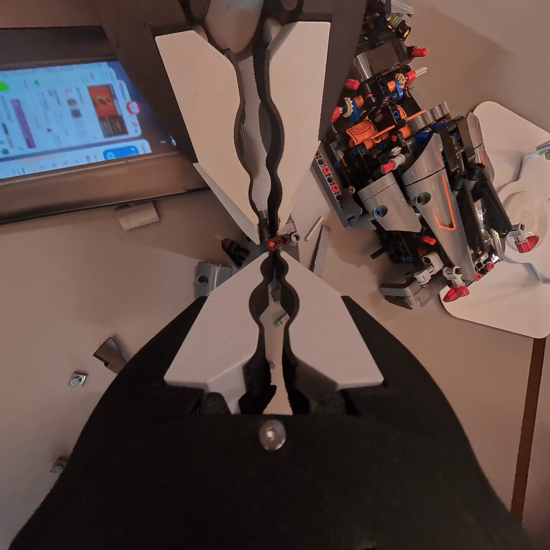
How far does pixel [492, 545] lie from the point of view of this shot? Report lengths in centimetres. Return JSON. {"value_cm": 3.7}
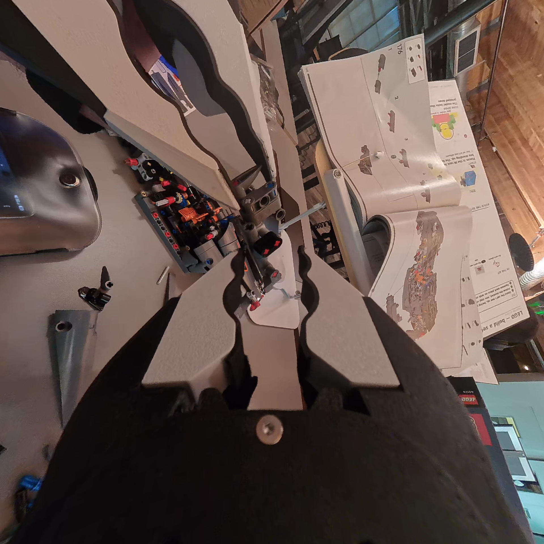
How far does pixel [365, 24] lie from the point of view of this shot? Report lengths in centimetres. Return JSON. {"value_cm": 483.1}
